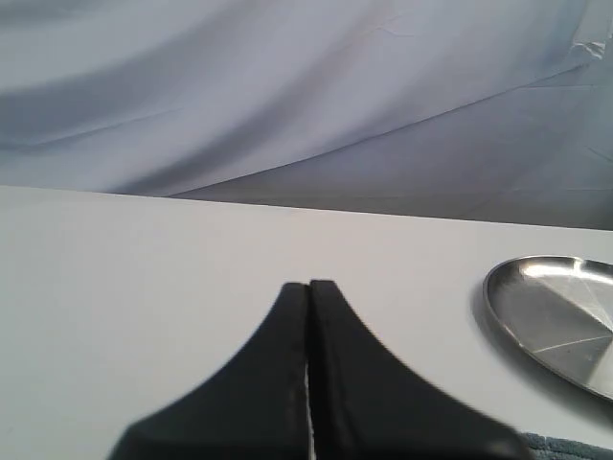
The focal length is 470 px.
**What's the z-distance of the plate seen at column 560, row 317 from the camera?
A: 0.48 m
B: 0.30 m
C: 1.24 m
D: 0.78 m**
A

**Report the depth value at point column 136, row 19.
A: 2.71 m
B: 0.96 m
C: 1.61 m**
B

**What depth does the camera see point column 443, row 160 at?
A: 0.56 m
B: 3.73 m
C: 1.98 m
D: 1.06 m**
D

